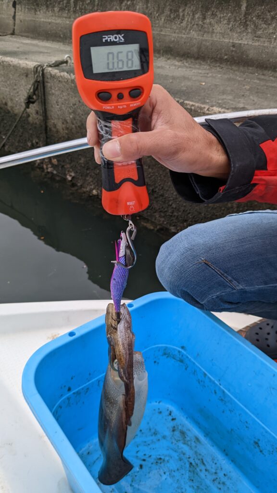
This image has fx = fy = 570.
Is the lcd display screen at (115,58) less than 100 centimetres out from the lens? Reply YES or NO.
YES

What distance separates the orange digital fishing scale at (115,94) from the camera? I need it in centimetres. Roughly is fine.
56 centimetres

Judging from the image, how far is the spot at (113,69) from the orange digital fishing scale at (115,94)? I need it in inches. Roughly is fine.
1 inch

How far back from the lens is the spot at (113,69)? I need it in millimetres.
553 millimetres

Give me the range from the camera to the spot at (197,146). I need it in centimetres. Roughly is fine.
60 centimetres

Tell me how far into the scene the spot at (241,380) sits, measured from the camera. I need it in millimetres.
795 millimetres

